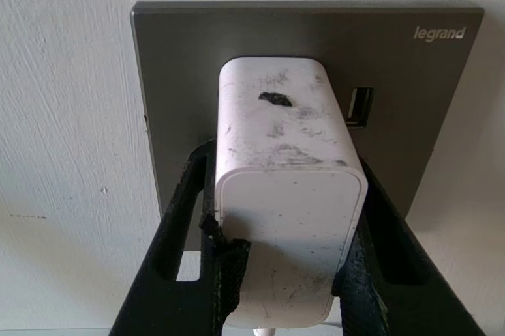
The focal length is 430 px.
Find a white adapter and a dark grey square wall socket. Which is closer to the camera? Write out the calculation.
White adapter: at (290, 189), depth ≈ 8.7 cm
Dark grey square wall socket: at (389, 45), depth ≈ 11.1 cm
Comparison: 8.7 < 11.1
Answer: white adapter
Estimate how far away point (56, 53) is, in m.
0.118
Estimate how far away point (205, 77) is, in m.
0.116
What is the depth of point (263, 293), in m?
0.108
